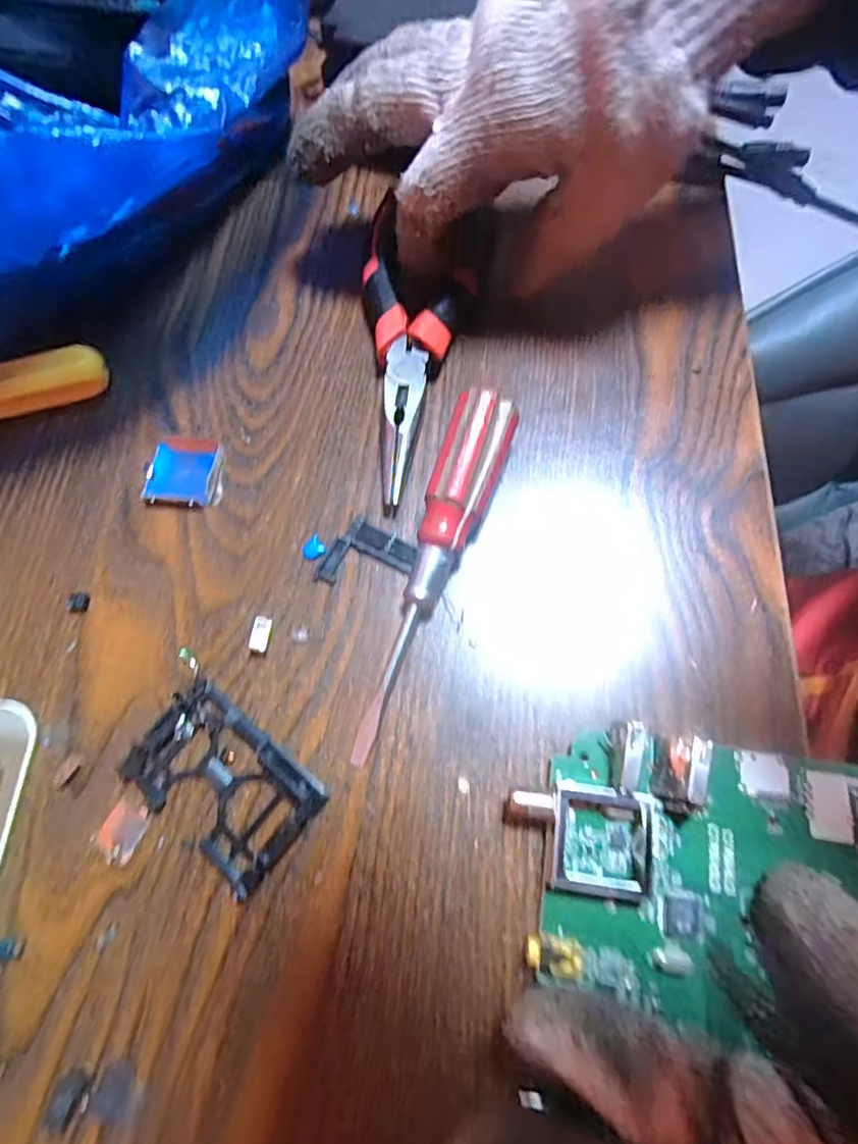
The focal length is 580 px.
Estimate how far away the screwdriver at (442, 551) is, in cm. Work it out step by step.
Edges: (493, 390), (362, 767)
Actual size parallel to the image plane ≈ 14.4 cm
Size in the image = √((493 − 362)² + (767 − 390)²) = 399 px
Depth = focal length × actual size / size in the image = 580 × 14.4 / 399 = 20.9 cm
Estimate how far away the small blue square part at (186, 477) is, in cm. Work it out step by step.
Edges: (145, 474), (221, 473)
Actual size parallel to the image plane ≈ 3.2 cm
Size in the image = √((221 − 145)² + (474 − 473)²) = 76 px
Depth = focal length × actual size / size in the image = 580 × 3.2 / 76 = 24.4 cm
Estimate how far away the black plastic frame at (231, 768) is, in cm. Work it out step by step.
Edges: (150, 727), (287, 852)
Actual size parallel to the image plane ≈ 6.2 cm
Size in the image = √((287 − 150)² + (852 − 727)²) = 185 px
Depth = focal length × actual size / size in the image = 580 × 6.2 / 185 = 19.4 cm
